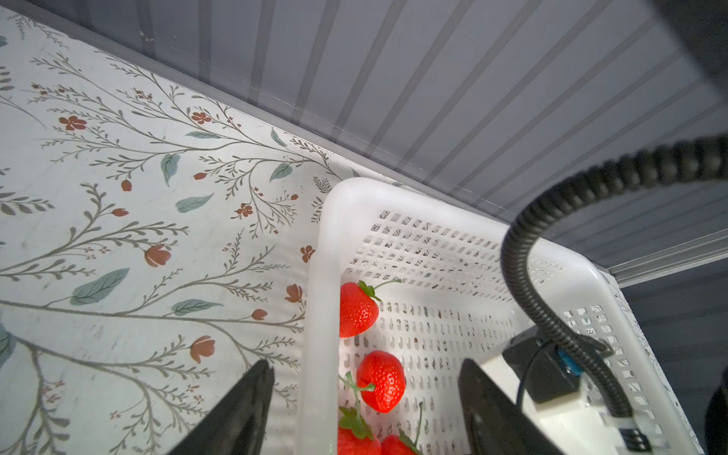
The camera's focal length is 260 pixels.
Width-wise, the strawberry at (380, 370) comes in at 3.8 centimeters.
